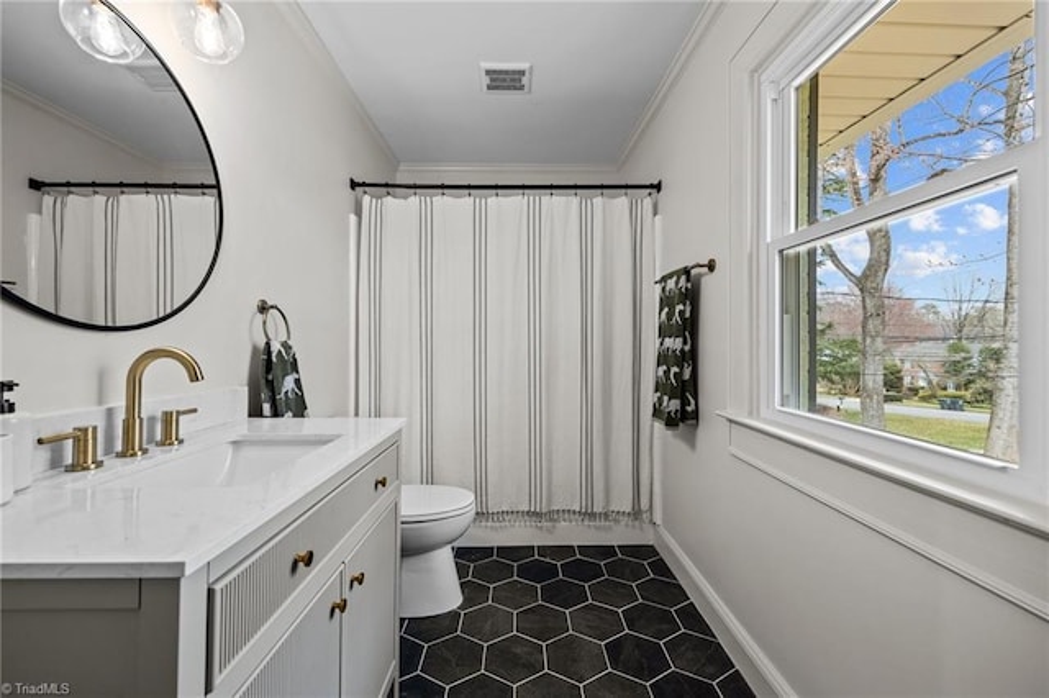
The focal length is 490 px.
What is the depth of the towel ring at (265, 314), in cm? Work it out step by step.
Opposite edges: (259, 299), (288, 341)
Actual size: about 17.2 cm
Size in pixels = sqrt((288 - 259)^2 + (341 - 299)^2) = 51 px
Depth = focal length * actual size / size in pixels = 490 * 17.2 / 51 = 165.3 cm
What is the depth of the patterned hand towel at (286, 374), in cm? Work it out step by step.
Opposite edges: (283, 340), (285, 417)
Actual size: about 25.2 cm
Size in pixels = sqrt((285 - 283)^2 + (417 - 340)^2) = 77 px
Depth = focal length * actual size / size in pixels = 490 * 25.2 / 77 = 160.4 cm
